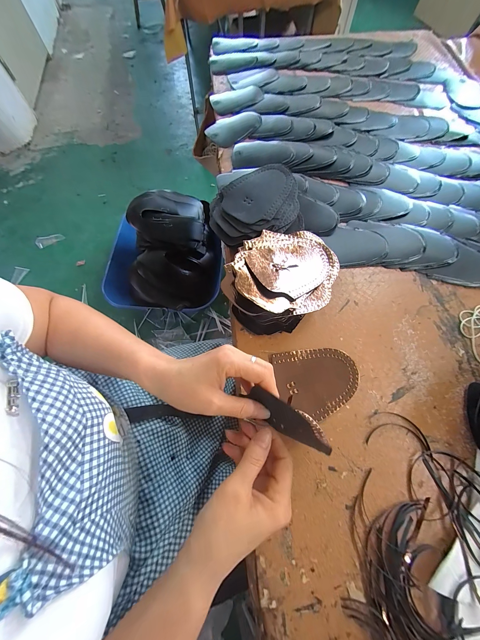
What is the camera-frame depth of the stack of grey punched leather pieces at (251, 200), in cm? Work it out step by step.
Opposite edges: (209, 217), (298, 194)
True size across the view ~ 16.2 cm
Size in pixels = sqrt((298 - 209)**2 + (217 - 194)**2) = 92 px
Focal length ~ 240 px
Distance = focal length * true size / size in pixels = 240 * 16.2 / 92 = 42.3 cm
